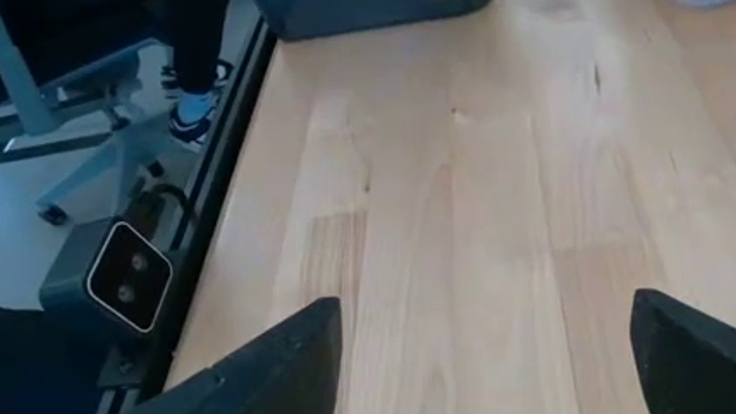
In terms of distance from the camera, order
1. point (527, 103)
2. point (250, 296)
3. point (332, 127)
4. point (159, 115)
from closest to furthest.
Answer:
point (250, 296) < point (527, 103) < point (332, 127) < point (159, 115)

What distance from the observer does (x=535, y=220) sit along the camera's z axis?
0.265 metres

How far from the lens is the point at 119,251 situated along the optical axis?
0.266 meters

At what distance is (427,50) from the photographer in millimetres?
391

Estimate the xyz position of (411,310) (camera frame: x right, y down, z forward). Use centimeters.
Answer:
(2.0, 4.7, 25.3)

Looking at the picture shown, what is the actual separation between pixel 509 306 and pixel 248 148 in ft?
0.686

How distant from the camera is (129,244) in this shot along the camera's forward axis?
273mm

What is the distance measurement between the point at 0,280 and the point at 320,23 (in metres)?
1.498

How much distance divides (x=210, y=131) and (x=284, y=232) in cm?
12.4

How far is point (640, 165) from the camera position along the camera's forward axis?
0.269 metres

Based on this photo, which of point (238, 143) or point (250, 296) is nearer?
point (250, 296)

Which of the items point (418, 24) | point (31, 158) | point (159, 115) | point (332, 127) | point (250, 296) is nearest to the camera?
point (250, 296)

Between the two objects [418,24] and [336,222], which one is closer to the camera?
[336,222]

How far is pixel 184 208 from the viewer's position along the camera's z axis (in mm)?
339

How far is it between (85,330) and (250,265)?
0.265 ft

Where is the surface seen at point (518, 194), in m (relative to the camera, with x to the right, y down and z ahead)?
(0.077, -0.006, 0.280)

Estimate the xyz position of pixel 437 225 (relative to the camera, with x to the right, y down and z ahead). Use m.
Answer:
(0.036, 0.010, 0.282)

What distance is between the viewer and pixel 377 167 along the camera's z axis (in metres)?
0.325

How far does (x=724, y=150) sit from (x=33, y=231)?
179.0cm

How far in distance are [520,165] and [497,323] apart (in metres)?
0.096

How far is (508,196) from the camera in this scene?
11.06 inches

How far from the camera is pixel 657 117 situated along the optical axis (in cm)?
28.6
